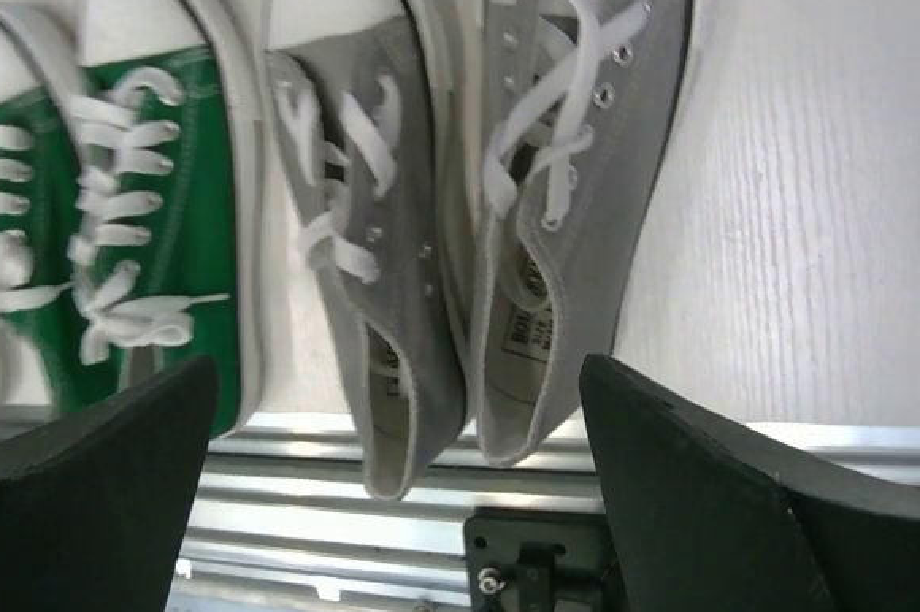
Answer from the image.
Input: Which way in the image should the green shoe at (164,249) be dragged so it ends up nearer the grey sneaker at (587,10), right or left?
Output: right
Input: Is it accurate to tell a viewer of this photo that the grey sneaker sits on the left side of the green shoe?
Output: no
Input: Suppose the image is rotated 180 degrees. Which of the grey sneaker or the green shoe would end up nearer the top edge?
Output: the green shoe
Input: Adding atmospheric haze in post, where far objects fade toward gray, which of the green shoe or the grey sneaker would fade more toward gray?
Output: the green shoe
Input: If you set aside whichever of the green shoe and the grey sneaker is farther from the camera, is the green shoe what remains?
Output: no
